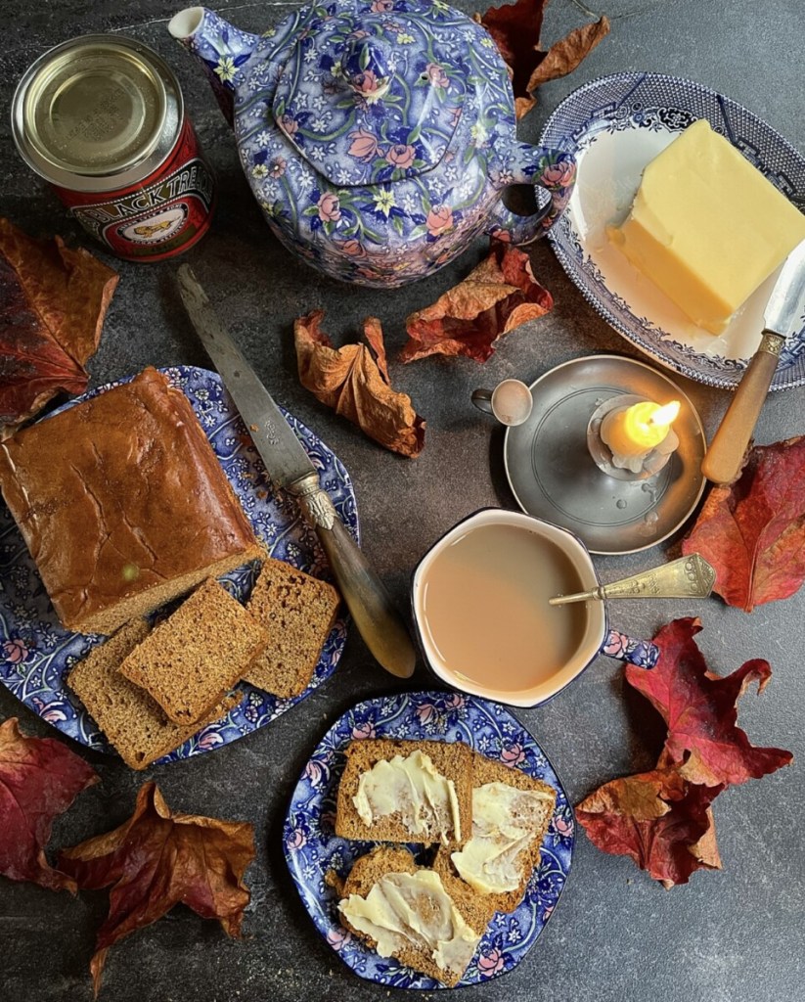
Operator: Hey, how wide's the white ceramic teacup at (479, 622)?
a: 9 centimetres
b: 17 centimetres
Robot: a
Operator: Along its longest axis, how long is the bread knife at (301, 487)?
a: 23 centimetres
b: 14 centimetres
Robot: a
Operator: Does a 5 centimetres opening suffice to grasp the candle holder drip tray at (576, 473) across its width?
a: No
b: Yes
Robot: a
Operator: Could you tell me the width of the blue and white patterned plate at (342, 852)?
a: 15 centimetres
b: 8 centimetres
Robot: a
Operator: the open treacle tin at (116, 145), width
a: 7 centimetres
b: 15 centimetres
c: 4 centimetres
d: 2 centimetres
Robot: a
Operator: need width of the plate with cake slices at (428, 840)
a: 15 centimetres
b: 10 centimetres
c: 23 centimetres
d: 34 centimetres
Robot: a
